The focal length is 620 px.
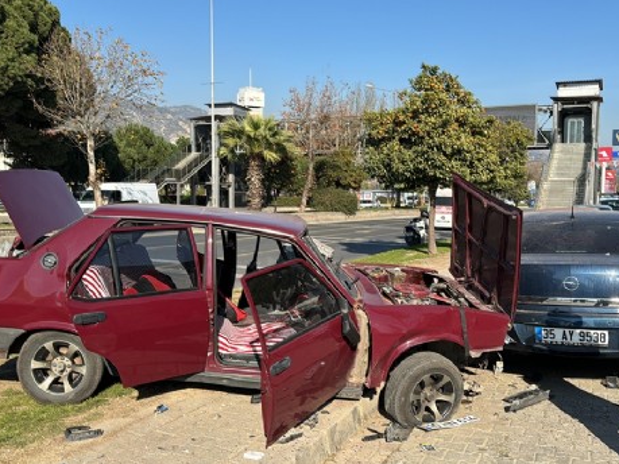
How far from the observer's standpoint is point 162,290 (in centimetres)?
455

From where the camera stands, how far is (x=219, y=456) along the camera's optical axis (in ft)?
12.6

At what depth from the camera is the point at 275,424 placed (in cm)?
350

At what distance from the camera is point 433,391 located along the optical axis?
481 centimetres

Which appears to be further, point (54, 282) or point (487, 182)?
point (487, 182)

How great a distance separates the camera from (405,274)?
6.28 meters

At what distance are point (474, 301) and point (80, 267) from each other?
3.17 meters

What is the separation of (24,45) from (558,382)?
3279cm

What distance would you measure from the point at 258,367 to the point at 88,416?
1.28 metres

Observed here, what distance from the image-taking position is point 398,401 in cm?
465

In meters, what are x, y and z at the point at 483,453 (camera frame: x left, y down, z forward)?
(-1.22, 1.56, 4.41)

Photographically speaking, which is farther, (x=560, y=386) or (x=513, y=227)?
(x=560, y=386)

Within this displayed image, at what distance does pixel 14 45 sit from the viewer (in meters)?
31.4

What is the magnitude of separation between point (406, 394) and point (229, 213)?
1943 millimetres

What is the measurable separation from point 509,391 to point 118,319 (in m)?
3.66

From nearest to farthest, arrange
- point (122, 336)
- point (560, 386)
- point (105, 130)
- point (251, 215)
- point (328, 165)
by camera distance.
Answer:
point (122, 336), point (251, 215), point (560, 386), point (105, 130), point (328, 165)

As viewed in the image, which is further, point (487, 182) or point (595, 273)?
point (487, 182)

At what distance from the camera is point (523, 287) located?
5.89m

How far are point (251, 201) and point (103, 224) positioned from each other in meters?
32.2

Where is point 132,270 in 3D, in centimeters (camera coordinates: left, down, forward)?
(141, 31, 496)

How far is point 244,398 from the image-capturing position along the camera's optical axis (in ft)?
16.1

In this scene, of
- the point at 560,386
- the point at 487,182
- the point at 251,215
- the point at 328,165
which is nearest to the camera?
the point at 251,215

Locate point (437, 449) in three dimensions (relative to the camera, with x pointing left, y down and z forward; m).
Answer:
(-0.91, 1.55, 4.47)
